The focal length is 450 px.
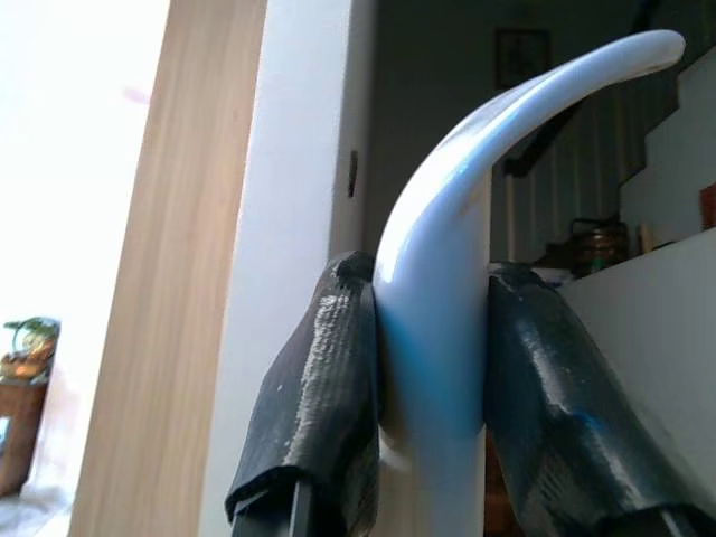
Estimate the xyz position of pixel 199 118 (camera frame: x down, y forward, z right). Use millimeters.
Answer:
(-383, 1218, -425)

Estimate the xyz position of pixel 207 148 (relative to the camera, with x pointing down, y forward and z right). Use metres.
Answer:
(-0.298, 1.202, -0.399)

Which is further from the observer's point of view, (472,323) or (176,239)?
(176,239)

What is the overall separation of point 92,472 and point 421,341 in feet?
4.134

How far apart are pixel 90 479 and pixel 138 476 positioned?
0.421ft

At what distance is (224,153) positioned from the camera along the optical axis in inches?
47.21

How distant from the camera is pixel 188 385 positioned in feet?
3.534

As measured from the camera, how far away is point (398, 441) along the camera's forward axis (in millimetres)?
80

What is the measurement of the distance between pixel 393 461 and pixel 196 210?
1185 millimetres

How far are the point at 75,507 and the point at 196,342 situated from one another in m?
0.443

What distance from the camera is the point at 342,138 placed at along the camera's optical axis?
2.565 feet

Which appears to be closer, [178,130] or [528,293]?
[528,293]

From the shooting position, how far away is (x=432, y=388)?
0.077 meters

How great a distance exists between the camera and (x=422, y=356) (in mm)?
76

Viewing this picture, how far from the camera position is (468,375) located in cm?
7.8

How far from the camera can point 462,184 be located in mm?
72

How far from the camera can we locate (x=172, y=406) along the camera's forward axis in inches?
41.81

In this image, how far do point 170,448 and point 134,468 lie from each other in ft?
0.321

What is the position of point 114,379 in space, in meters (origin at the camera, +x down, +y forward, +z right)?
(0.296, 1.116, -0.601)

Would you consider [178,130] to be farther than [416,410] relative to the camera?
Yes
